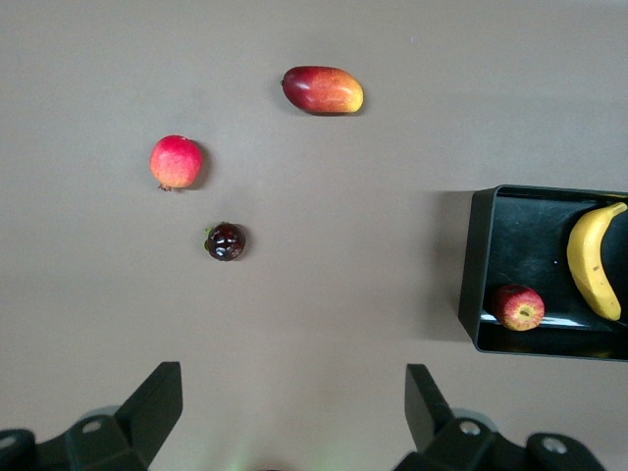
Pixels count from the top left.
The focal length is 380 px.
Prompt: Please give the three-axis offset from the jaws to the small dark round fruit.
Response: Left: 13.1 cm, up: 2.3 cm, forward: 42.7 cm.

